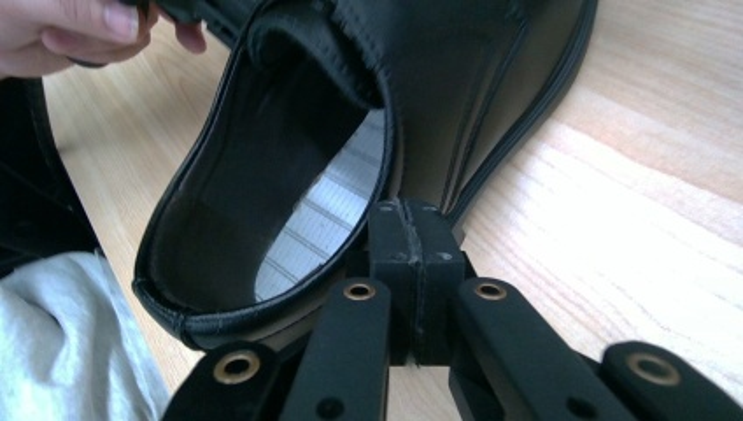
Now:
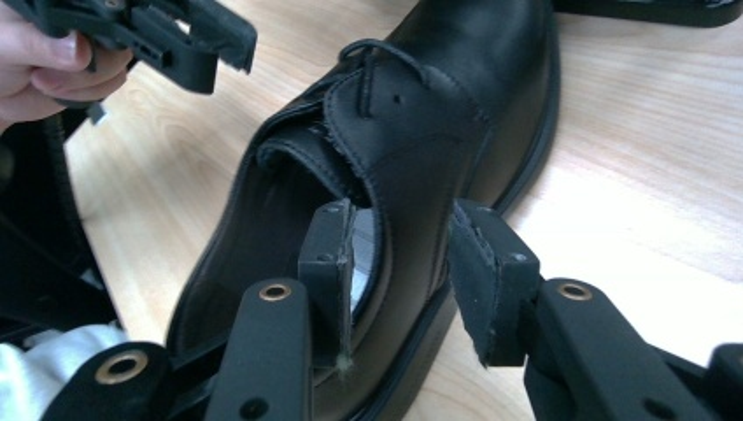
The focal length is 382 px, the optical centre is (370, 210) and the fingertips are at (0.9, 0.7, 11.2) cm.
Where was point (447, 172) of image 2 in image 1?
[471, 76]
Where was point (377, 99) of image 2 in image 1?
out of view
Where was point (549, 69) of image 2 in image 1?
out of view
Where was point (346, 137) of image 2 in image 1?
[357, 14]
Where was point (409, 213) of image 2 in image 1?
[426, 117]
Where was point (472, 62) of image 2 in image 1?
out of view
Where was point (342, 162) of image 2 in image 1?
[351, 48]
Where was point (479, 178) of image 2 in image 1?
[503, 89]
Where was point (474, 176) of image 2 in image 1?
[498, 85]
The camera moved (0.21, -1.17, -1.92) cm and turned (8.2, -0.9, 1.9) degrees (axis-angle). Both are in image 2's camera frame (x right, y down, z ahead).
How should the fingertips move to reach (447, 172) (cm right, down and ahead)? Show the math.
Match in image 1: (471, 76)
Lens distortion: small
With the camera's turn undone = (471, 76) rotated by (-8.2, 0.9, -1.9) degrees = (470, 131)
Disparity in y = 131 - 172 = -41 px
Pixels from centre = 131 - 210 = -79 px
Depth = (focal length · move down - pixels from centre · move ahead) / disparity = (382 · (-1.17) - (-79) · (-1.92)) / (-41) = (-446.94 - 151.68) / (-41) = -598.62 / (-41) = 14.6 cm
Right of the camera = (x - centre x) · depth / focal length = (447 - 370) · 14.6 / 382 = 2.9 cm
Down from the camera = (y - centre y) · depth / focal length = (172 - 210) · 14.6 / 382 = -1.5 cm
From the fingertips = (right, down, depth) - fingertips = (2.9, -1.5, 14.6) - (0.9, 0.7, 11.2) = (2.0, -2.2, 3.4) cm
Between the fingers? no
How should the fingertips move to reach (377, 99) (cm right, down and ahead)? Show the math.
Match in image 1: out of view, so can't triangulate
Depth ≈ 14.4 cm
Right of the camera = (x - centre x) · depth / focal length = (377 - 370) · 14.4 / 382 = 0.3 cm
Down from the camera = (y - centre y) · depth / focal length = (99 - 210) · 14.4 / 382 = -4.2 cm
From the fingertips = (right, down, depth) - fingertips = (0.3, -4.2, 14.4) - (0.9, 0.7, 11.2) = (-0.6, -4.9, 3.2) cm
Between the fingers? no
